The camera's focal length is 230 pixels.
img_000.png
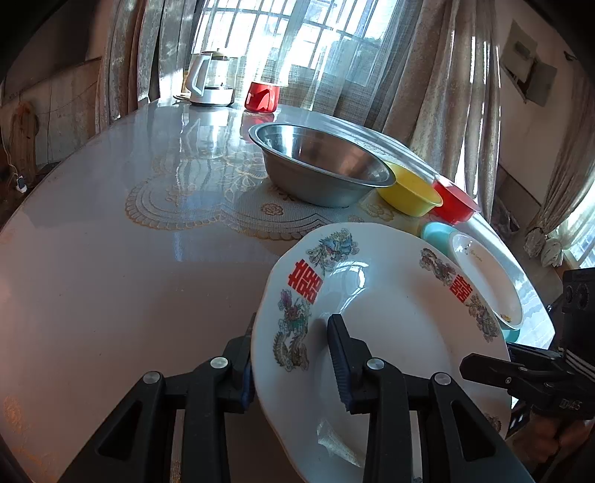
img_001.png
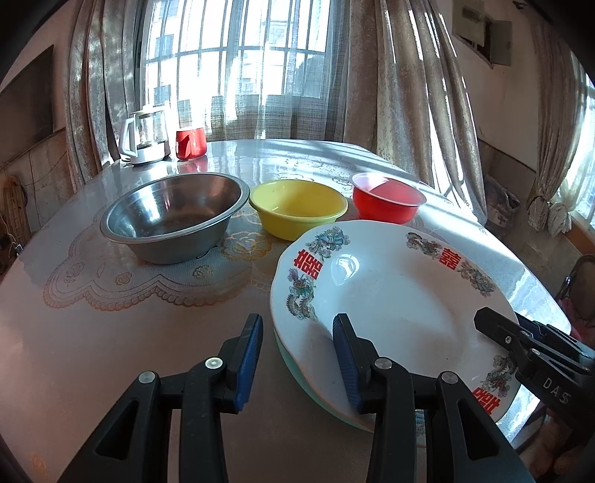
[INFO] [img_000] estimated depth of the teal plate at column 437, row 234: 10.2 inches
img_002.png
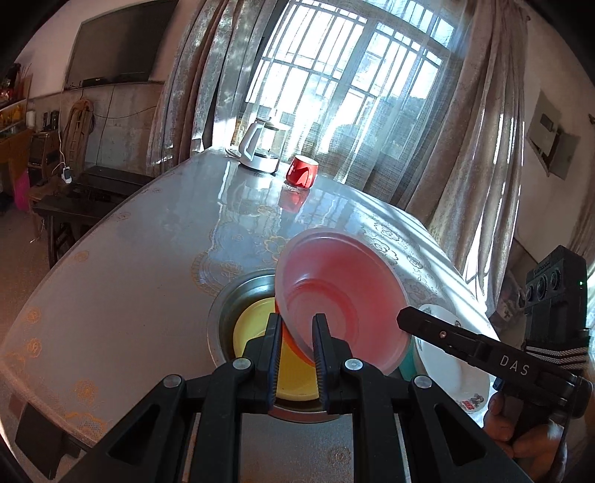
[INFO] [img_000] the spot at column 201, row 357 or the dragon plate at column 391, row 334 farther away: the dragon plate at column 391, row 334
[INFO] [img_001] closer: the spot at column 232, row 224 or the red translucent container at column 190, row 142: the spot at column 232, row 224
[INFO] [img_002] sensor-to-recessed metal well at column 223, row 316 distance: 7.9 inches
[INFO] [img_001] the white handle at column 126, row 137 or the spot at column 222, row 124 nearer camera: the white handle at column 126, row 137
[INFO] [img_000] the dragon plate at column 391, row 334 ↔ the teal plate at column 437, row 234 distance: 7.5 inches
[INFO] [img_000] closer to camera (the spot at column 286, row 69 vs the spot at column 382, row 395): the spot at column 382, row 395
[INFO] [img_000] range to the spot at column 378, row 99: 36.0 inches
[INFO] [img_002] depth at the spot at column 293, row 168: 26.1 inches
